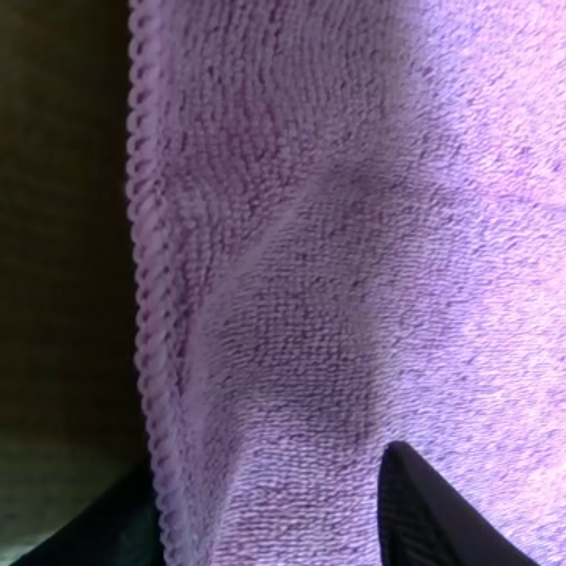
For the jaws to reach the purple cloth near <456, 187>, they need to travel 1.5 inches to the right, 1.7 inches up and 1.4 inches forward.
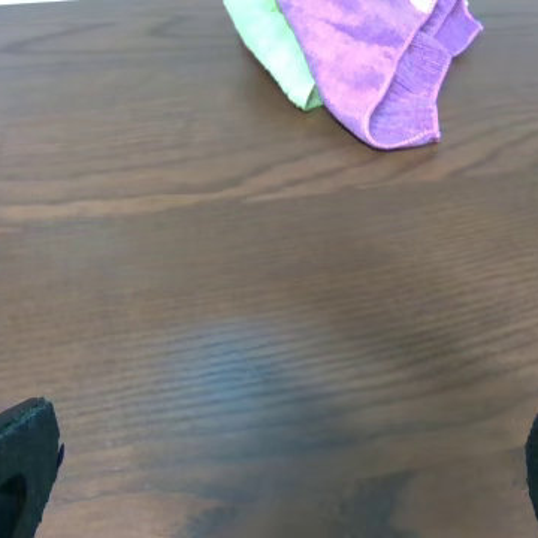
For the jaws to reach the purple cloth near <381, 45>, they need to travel 2.7 inches to the right, 2.8 inches up and 13.5 inches forward.
